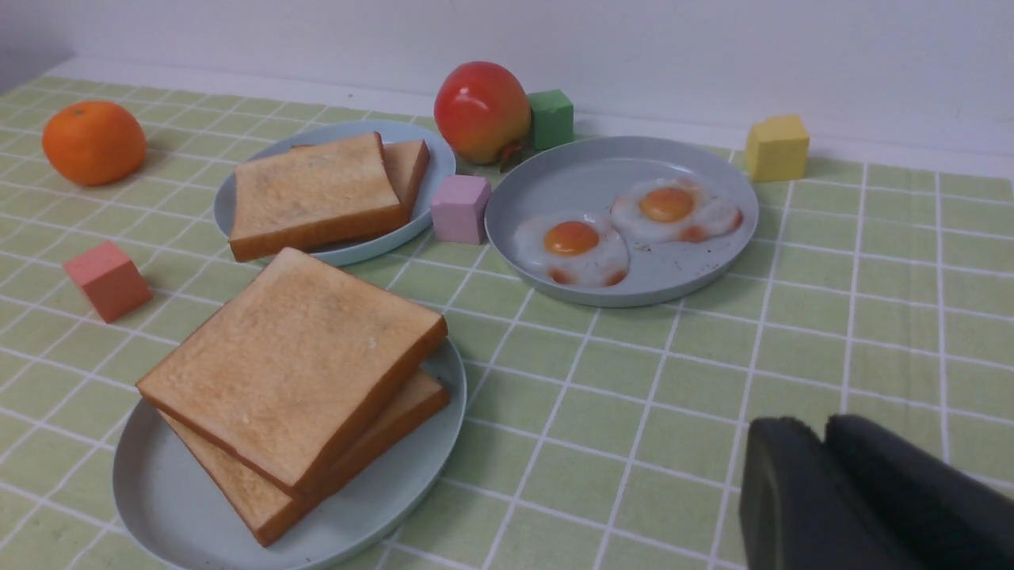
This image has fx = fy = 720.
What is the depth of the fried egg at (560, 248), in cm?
48.6
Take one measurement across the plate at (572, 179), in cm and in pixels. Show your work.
Actual size ~ 18.6 cm
Edge pixels: (485, 221), (756, 221)
Size in pixels = 756 - 485 = 271 px
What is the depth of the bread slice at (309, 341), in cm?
37.8
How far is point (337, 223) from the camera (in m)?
0.495
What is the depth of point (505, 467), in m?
0.374
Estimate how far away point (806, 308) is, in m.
0.437
